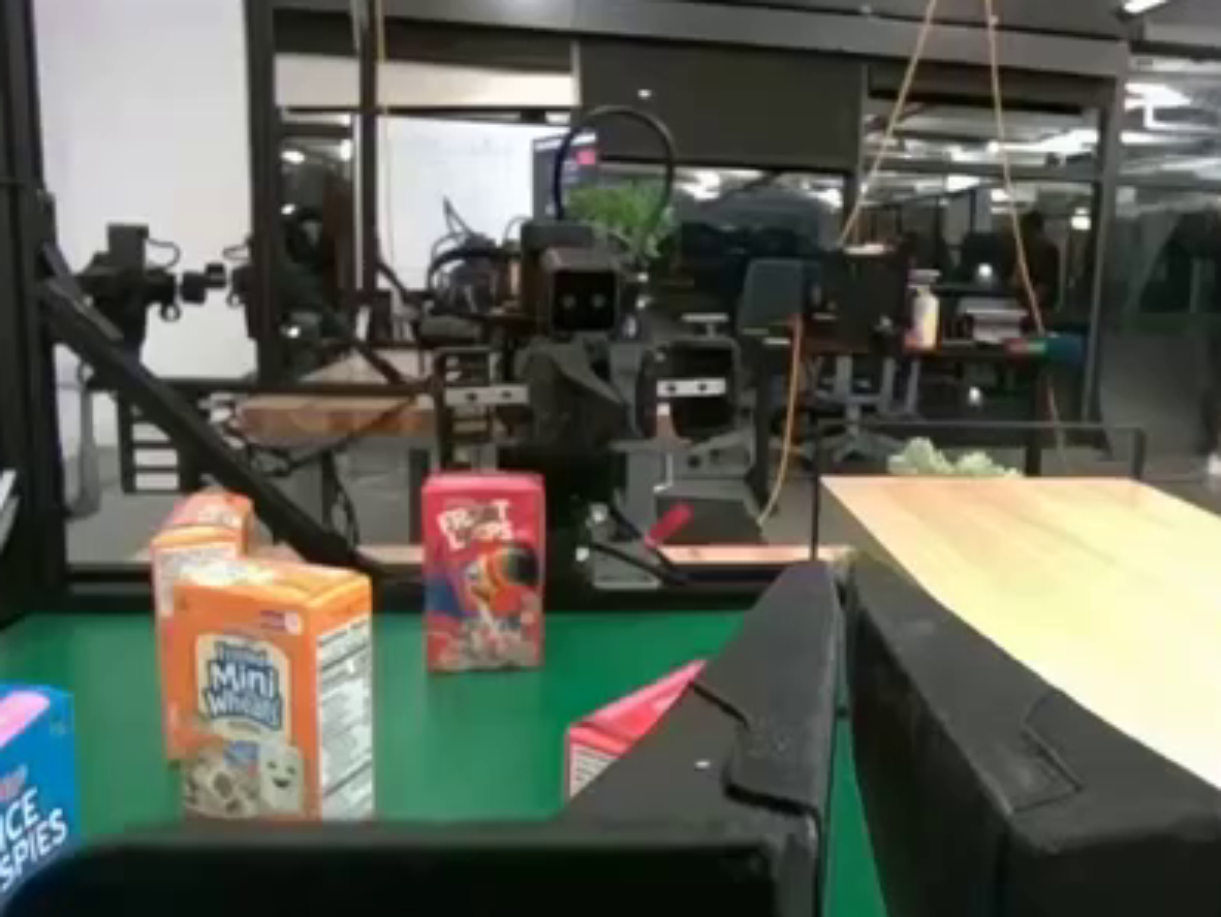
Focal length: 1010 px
Counting pixel columns from the left edge, does the orange box at pixel (206, 528) come after the middle column?
no

Would turning the camera left swing it toward or away from the orange box at pixel (206, 528)?
toward

